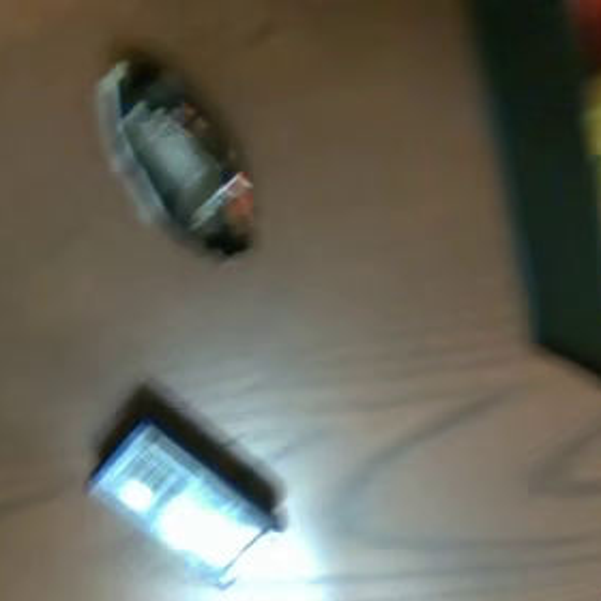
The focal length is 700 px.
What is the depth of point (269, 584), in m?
0.326
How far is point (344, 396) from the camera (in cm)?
30.3
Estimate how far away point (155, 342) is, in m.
0.294
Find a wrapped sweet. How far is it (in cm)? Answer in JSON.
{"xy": [179, 157], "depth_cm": 25.3}
